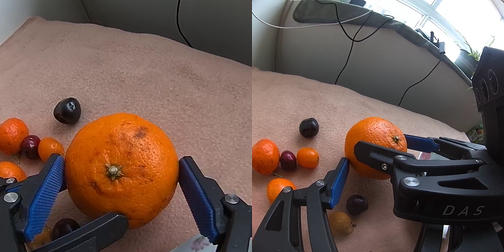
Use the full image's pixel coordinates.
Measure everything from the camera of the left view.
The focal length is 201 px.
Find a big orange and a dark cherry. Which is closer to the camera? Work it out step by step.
Big orange: pixel (121, 171), depth ≈ 9.7 cm
Dark cherry: pixel (67, 111), depth ≈ 18.4 cm
Depths: 9.7 < 18.4
Closer to the camera: big orange
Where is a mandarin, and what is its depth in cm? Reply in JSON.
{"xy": [11, 136], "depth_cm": 18.0}
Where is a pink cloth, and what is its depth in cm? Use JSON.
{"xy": [215, 103], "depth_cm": 16.6}
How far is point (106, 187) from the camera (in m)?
0.095
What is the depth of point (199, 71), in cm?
18.7
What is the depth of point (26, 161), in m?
0.192
